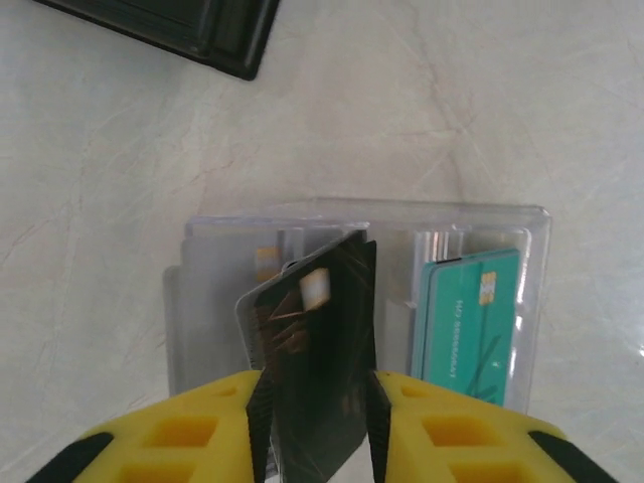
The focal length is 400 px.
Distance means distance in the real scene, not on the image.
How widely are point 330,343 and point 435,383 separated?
3.6 cm

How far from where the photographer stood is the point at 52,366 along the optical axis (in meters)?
0.23

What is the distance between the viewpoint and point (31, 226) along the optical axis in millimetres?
215

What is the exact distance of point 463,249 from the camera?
157 mm

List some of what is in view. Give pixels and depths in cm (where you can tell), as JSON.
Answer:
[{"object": "clear tray", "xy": [452, 216]}, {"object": "dark card", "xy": [316, 323], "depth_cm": 12.1}, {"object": "teal card", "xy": [469, 323], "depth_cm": 13.1}]

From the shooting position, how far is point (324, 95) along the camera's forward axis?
164mm

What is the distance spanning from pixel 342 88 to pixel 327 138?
2.1 cm

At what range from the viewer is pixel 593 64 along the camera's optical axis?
139 millimetres

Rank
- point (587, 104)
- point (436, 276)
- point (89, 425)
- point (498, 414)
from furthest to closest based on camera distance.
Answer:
point (89, 425), point (587, 104), point (436, 276), point (498, 414)

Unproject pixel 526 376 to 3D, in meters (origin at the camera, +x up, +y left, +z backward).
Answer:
(-0.056, -0.088, -0.164)

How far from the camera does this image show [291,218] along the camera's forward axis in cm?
17.2

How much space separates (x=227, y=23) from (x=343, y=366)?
128mm

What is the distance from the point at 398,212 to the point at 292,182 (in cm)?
4.8

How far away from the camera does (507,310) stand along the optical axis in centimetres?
14.2

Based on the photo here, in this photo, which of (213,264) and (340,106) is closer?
(213,264)

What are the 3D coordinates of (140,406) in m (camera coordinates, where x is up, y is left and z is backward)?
(-0.091, 0.098, -0.219)

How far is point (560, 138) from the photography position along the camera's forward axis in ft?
0.48

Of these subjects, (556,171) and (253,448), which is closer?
(253,448)
